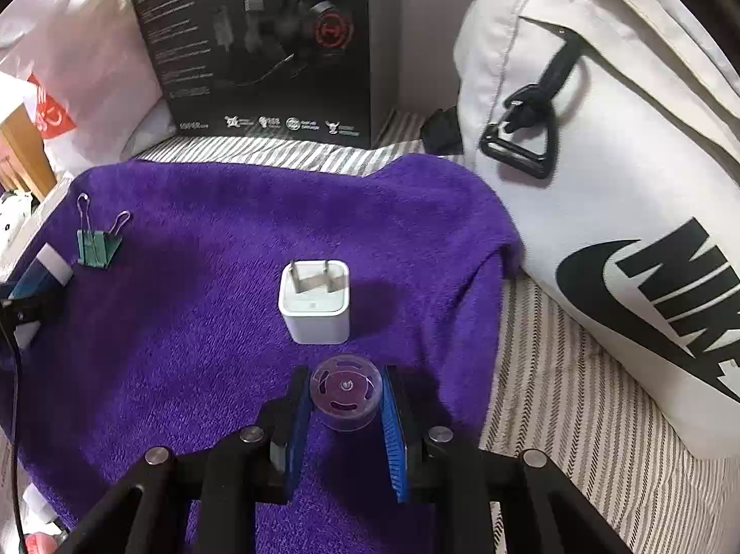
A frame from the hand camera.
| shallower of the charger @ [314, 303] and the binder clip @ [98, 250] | The charger. |
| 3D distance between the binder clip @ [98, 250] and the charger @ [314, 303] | 0.175 m. |
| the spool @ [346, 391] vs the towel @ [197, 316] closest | The spool. |
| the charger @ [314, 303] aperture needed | 0.028 m. |
